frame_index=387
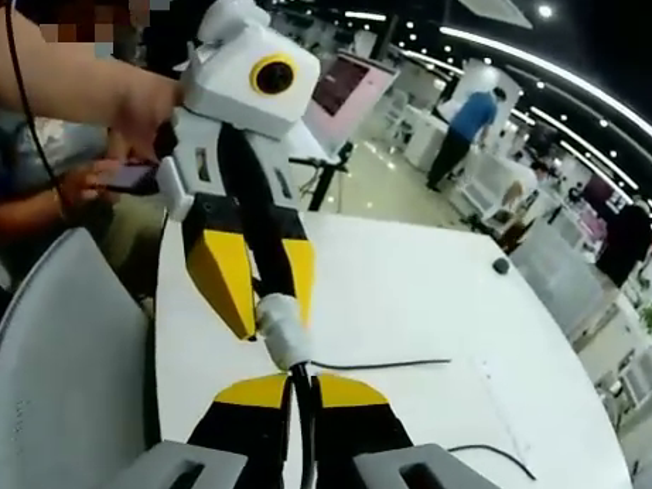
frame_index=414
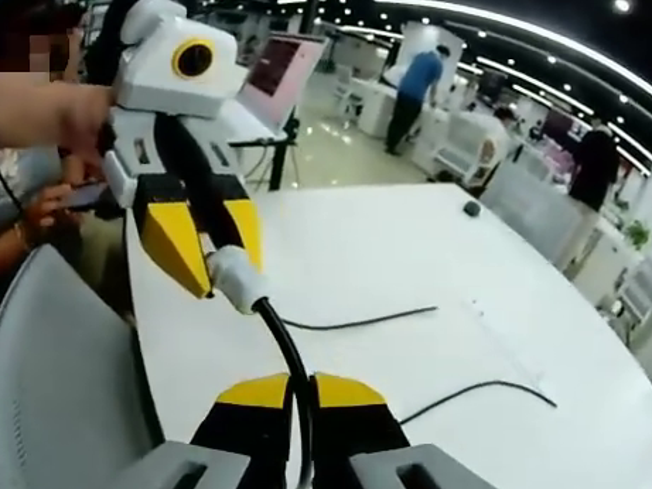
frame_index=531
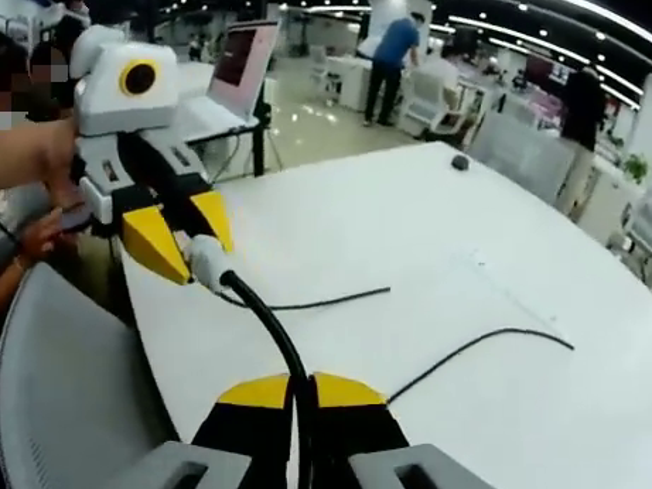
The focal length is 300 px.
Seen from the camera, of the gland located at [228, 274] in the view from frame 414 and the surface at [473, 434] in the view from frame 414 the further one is the surface at [473, 434] in the view from frame 414.
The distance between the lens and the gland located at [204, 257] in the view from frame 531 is 14 centimeters.
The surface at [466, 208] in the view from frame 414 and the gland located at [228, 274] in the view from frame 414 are 101 centimeters apart.
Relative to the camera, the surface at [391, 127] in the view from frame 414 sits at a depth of 342 centimeters.
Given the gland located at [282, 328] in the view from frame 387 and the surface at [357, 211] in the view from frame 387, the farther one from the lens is the surface at [357, 211] in the view from frame 387.
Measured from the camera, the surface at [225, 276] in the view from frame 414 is 12 centimeters away.
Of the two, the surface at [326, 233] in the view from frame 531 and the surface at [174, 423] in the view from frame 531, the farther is the surface at [326, 233] in the view from frame 531.
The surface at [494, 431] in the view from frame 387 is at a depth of 42 centimeters.
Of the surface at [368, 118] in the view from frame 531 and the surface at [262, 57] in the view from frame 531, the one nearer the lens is the surface at [262, 57] in the view from frame 531.
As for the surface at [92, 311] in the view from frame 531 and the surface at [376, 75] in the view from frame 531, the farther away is the surface at [376, 75] in the view from frame 531.
